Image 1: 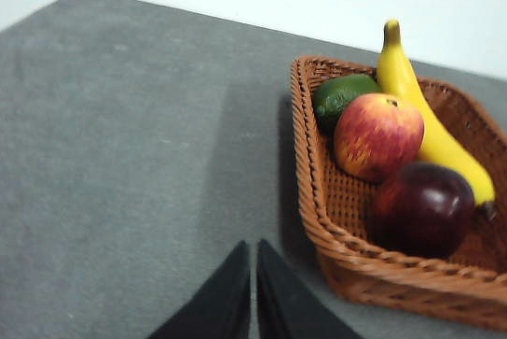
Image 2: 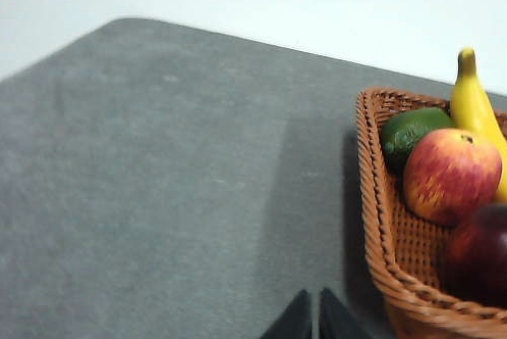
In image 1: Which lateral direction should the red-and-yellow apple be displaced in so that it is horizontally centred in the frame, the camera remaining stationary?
left
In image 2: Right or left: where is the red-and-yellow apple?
right
